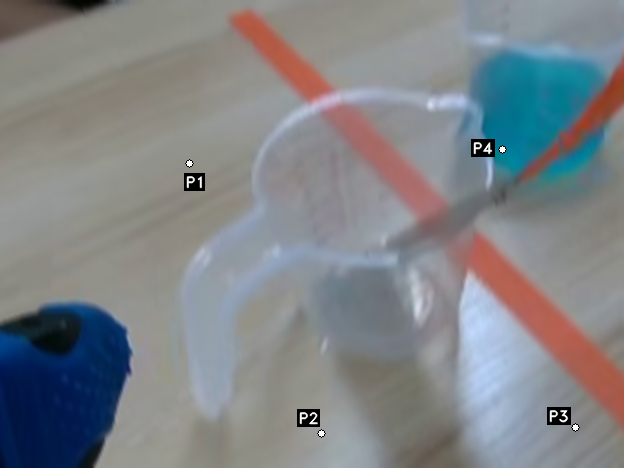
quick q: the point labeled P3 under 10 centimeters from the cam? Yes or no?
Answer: No.
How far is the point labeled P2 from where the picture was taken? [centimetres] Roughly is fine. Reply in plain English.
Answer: The z-distance from the camera to the point labeled P2 is 32 centimeters.
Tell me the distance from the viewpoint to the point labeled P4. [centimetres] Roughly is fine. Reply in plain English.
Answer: Measured from the camera, the point labeled P4 is 42 centimeters away.
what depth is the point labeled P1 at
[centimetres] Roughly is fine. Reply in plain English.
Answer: The camera sees the point labeled P1 at a depth of 44 centimeters.
